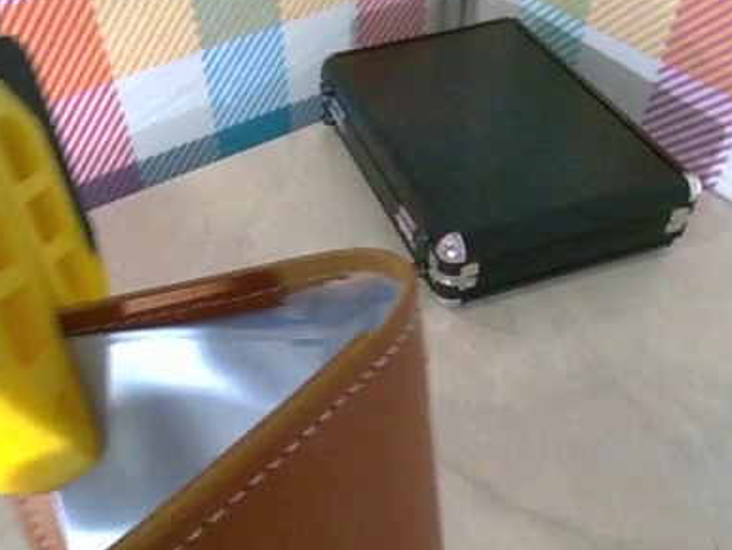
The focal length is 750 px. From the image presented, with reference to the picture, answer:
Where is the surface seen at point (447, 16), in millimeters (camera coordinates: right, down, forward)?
(88, -281, 850)

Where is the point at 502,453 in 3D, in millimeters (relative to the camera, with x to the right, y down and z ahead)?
(86, 113, 471)

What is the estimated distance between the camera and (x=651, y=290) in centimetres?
57.6

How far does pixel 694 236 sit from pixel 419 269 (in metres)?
0.23

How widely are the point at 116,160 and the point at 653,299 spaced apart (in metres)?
0.50

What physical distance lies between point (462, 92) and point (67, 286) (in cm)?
57.7

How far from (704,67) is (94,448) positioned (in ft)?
2.08

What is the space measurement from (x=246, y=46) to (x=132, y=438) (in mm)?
677

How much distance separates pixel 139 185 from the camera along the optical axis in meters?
0.76

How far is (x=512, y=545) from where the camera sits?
426 millimetres

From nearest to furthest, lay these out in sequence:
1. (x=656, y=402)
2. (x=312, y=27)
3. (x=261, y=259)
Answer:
1. (x=656, y=402)
2. (x=261, y=259)
3. (x=312, y=27)

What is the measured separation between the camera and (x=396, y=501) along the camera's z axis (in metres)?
0.10

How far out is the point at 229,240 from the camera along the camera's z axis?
62.7cm

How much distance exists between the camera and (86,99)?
67.9cm

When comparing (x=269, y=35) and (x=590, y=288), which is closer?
(x=590, y=288)

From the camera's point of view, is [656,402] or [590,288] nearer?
[656,402]

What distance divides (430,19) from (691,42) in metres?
0.31

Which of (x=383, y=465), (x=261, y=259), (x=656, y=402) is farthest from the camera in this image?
(x=261, y=259)

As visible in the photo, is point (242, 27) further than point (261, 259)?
Yes

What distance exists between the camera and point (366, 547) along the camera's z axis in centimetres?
9.8

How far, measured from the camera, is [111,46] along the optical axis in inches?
26.18

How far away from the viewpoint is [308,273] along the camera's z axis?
116mm

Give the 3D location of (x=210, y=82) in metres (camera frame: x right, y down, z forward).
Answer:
(-0.154, -0.188, 0.743)
